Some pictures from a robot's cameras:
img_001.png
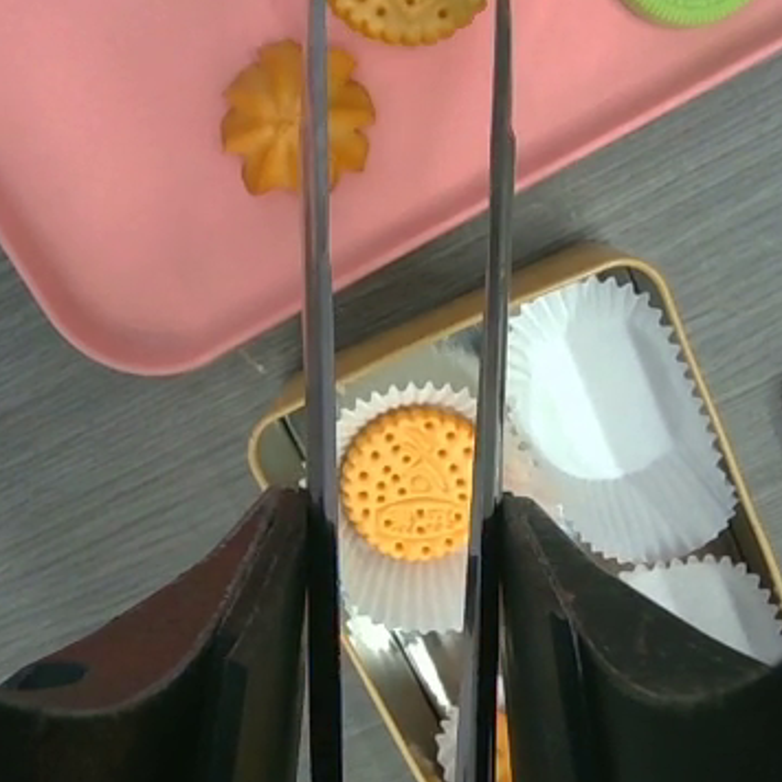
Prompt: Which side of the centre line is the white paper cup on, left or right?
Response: right

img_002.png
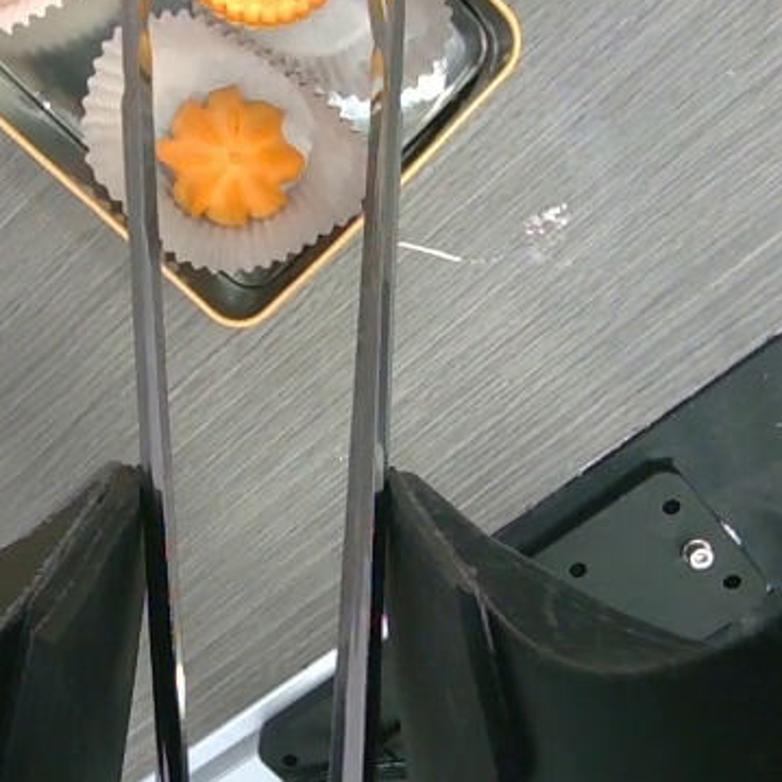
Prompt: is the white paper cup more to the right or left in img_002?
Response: left

